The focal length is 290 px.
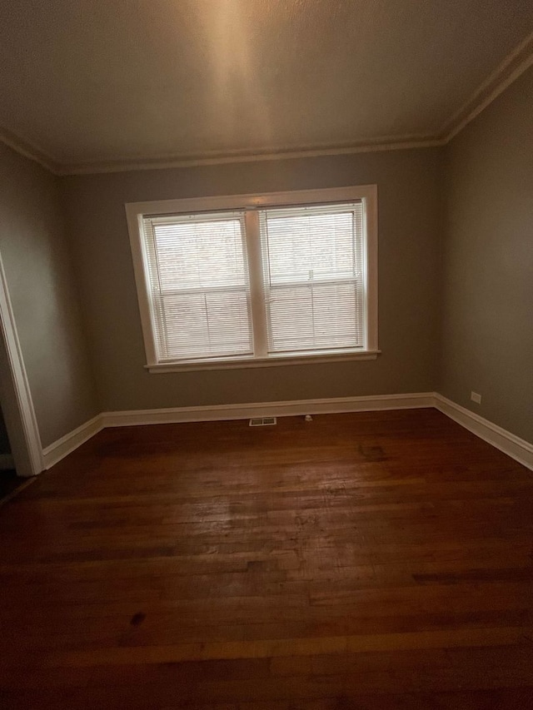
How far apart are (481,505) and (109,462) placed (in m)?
2.77

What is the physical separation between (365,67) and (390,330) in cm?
211

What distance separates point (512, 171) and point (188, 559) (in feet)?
10.6

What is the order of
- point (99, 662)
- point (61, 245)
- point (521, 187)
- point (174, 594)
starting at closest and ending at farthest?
1. point (99, 662)
2. point (174, 594)
3. point (521, 187)
4. point (61, 245)

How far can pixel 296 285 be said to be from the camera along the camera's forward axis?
305cm

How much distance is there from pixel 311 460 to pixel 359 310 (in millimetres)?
1649

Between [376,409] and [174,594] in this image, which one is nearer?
[174,594]

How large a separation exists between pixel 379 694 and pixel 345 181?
3.40 m

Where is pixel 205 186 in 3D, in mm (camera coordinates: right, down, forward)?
(-602, -1663, 2891)

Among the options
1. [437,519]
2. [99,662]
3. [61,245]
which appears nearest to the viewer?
[99,662]

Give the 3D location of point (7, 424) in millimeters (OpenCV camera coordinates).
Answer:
(-2047, 545, 2318)

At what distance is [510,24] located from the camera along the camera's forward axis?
162cm

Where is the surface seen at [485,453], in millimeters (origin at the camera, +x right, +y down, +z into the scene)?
(1723, 772, 2307)

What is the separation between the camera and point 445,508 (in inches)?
69.1

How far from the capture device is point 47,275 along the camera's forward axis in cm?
270

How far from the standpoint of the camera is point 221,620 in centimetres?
121

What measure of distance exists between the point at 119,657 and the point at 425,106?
3.78 m

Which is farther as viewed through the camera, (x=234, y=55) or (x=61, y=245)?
(x=61, y=245)

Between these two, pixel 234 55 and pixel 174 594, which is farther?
pixel 234 55

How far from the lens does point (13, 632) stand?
3.99ft

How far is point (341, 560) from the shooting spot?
144 cm

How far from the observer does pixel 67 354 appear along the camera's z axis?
286 cm

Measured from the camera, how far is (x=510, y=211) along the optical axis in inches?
83.2
